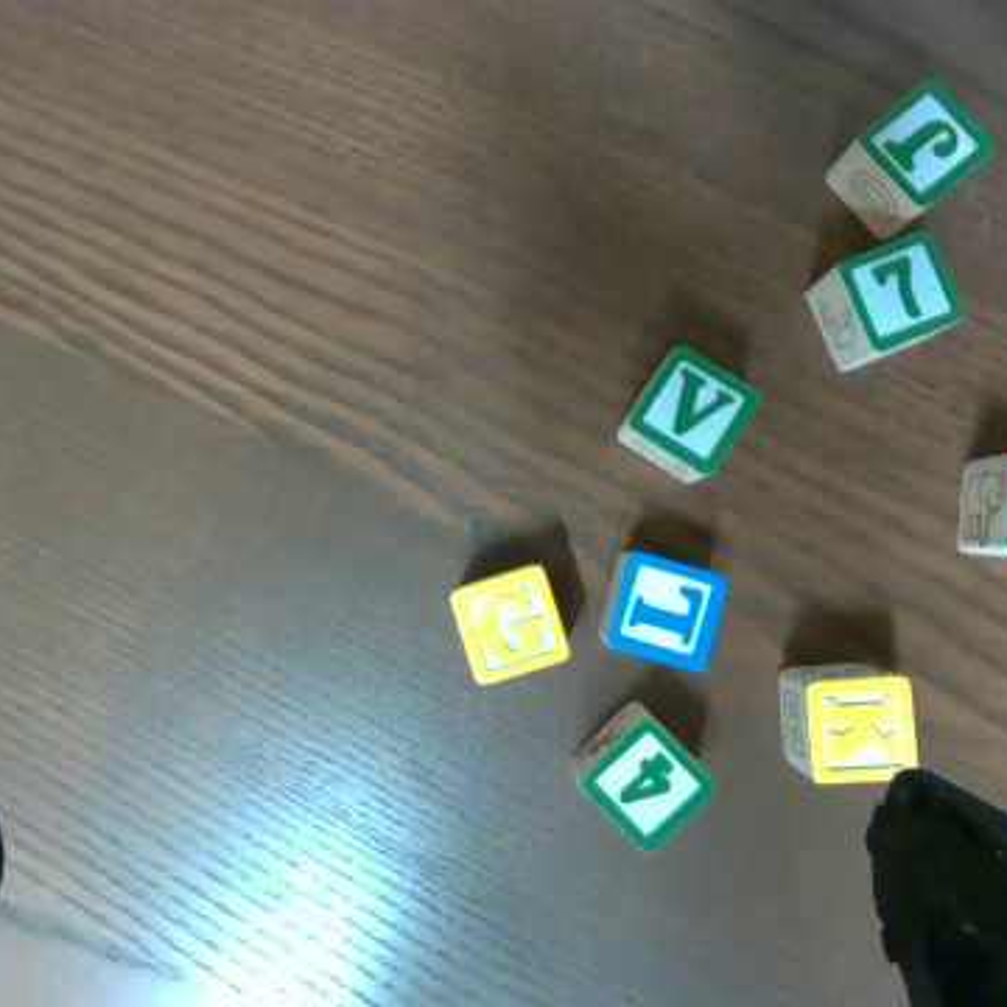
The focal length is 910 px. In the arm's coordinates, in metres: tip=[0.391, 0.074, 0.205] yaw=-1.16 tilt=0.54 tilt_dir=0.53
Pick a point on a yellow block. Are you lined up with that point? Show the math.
Yellow block: at (504, 605)
Going straight down, the gripper lands at: (463, 662)
Gap right in the picture ≈ 0.013 m
Gap up in the picture ≈ 0.017 m
Picture right, in the arm's axes = (cos(yaw), sin(yaw)) = (cos(-1.16), sin(-1.16)) = (0.399, -0.917)
Picture up, in the arm's axes = (-sin(yaw), cos(yaw)) = (0.917, 0.399)
Move = gap right * picture right + gap up * picture up = 0.013 * (0.399, -0.917) + 0.017 * (0.917, 0.399) = (0.021, -0.005) m
New position = tip + move = (0.391, 0.074) + (0.021, -0.005) = (0.412, 0.069) m
Distance to move = sqrt(0.021^2 + (-0.005)^2) = 0.022 m
Lined up (within 0.02 m)? 0.022 >= 0.02, so no
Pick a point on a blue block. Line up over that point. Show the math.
Blue block: at (664, 605)
Going straight down, the gripper lands at: (463, 662)
Gap right in the picture ≈ 0.060 m
Gap up in the picture ≈ 0.018 m
Picture right, in the arm's axes = (cos(yaw), sin(yaw)) = (cos(-1.16), sin(-1.16)) = (0.399, -0.917)
Picture up, in the arm's axes = (-sin(yaw), cos(yaw)) = (0.917, 0.399)
Move = gap right * picture right + gap up * picture up = 0.060 * (0.399, -0.917) + 0.018 * (0.917, 0.399) = (0.040, -0.048) m
New position = tip + move = (0.391, 0.074) + (0.040, -0.048) = (0.431, 0.026) m
Distance to move = sqrt(0.040^2 + (-0.048)^2) = 0.062 m
Lined up before the move (within 0.02 m)? 0.062 >= 0.02, so no
